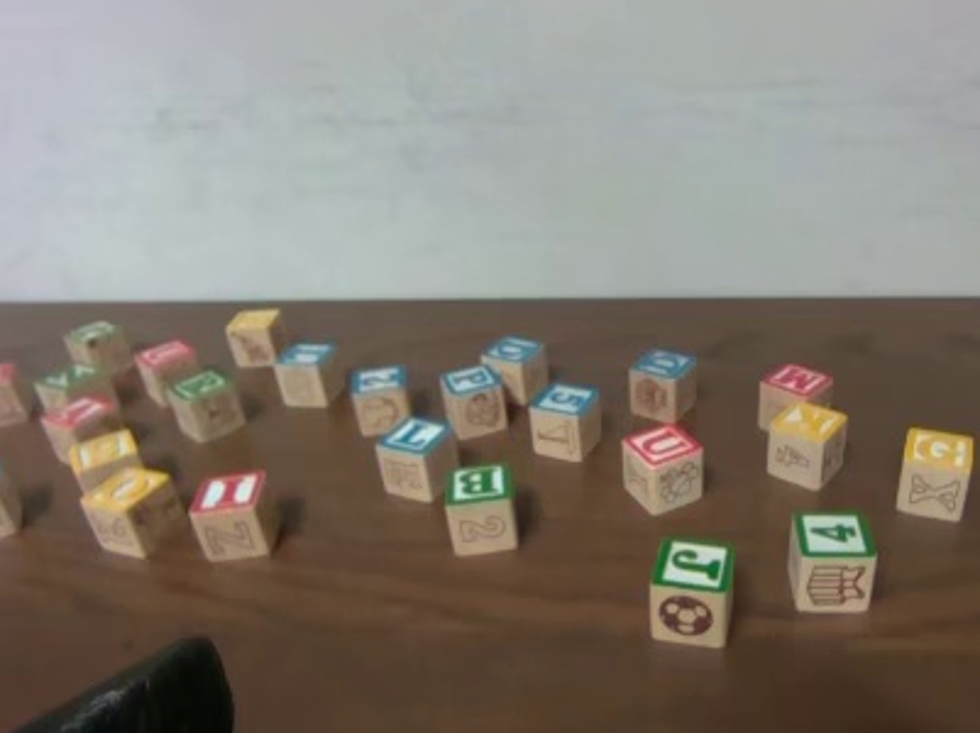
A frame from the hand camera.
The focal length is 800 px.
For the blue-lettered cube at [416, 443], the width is 39 mm.
